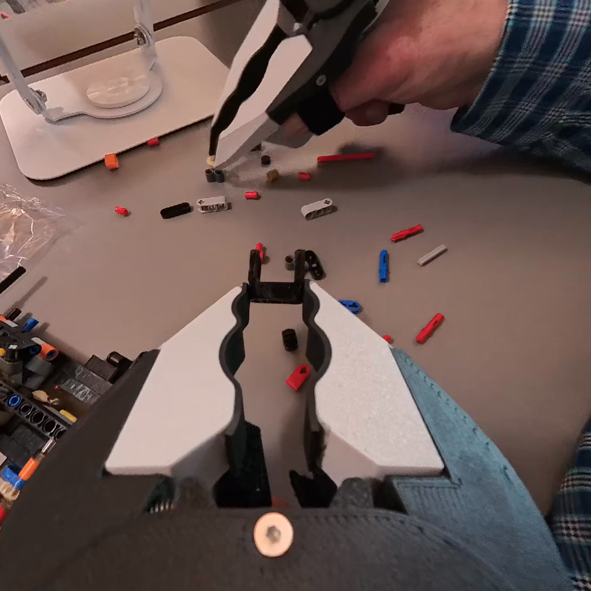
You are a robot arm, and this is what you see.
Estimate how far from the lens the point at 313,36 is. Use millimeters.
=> About 183 mm.
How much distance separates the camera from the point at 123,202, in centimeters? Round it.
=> About 25 cm.
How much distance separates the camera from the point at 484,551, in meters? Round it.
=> About 0.05 m.
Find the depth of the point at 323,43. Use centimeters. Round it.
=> About 18 cm.
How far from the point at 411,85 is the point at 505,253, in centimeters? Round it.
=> About 13 cm.
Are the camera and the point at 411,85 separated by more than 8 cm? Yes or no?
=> Yes.
